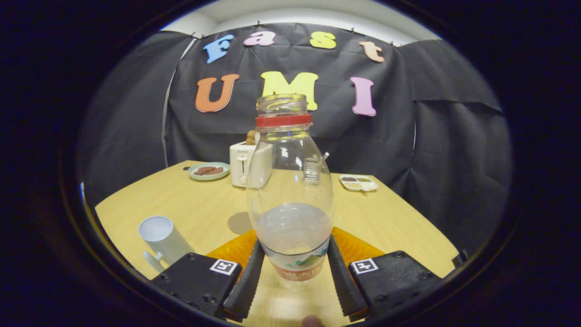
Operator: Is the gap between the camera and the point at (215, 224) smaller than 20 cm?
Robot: no
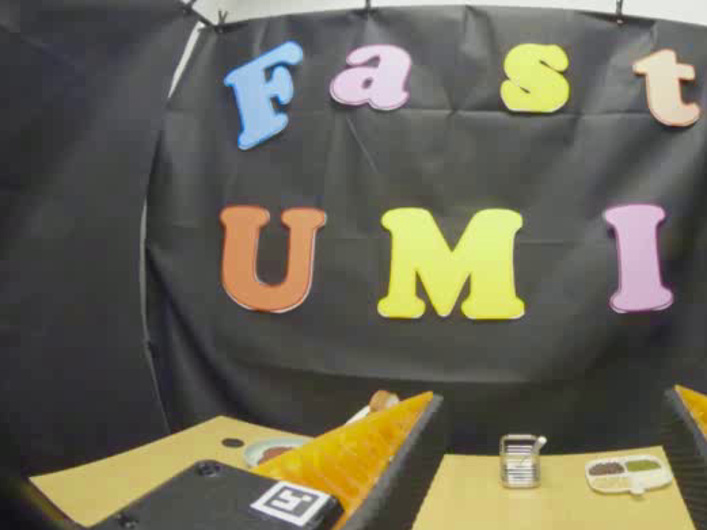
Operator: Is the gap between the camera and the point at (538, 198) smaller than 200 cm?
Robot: yes
